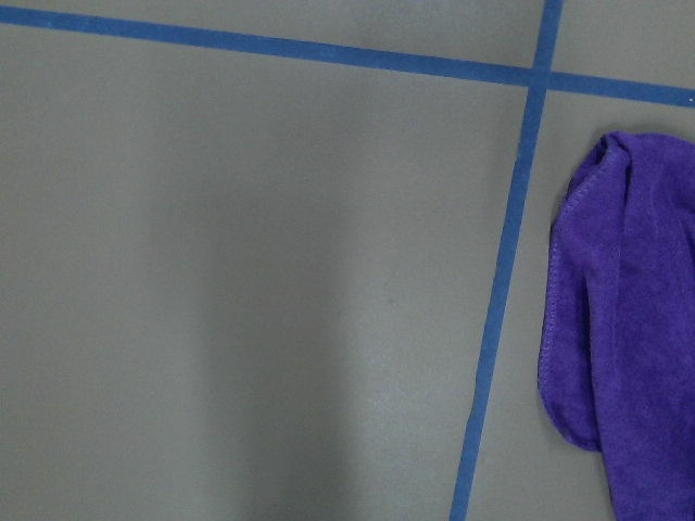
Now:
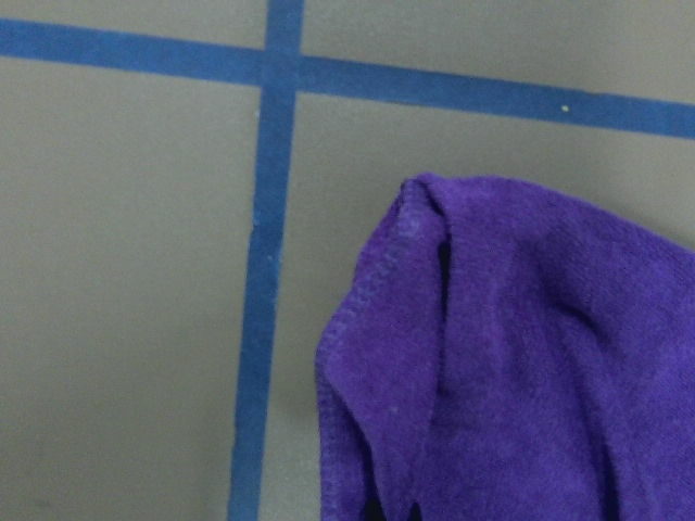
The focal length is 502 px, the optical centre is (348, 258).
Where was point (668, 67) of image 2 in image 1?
out of view
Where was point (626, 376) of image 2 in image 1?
out of view
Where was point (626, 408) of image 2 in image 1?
out of view
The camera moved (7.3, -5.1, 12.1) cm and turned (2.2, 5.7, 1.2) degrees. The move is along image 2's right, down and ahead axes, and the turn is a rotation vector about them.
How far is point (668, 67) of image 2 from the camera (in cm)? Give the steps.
Same point in image 1: out of view, so can't triangulate
Depth by eye ≈ 17.3 cm
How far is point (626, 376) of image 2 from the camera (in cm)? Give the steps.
Same point in image 1: out of view, so can't triangulate
Depth by eye ≈ 16.3 cm
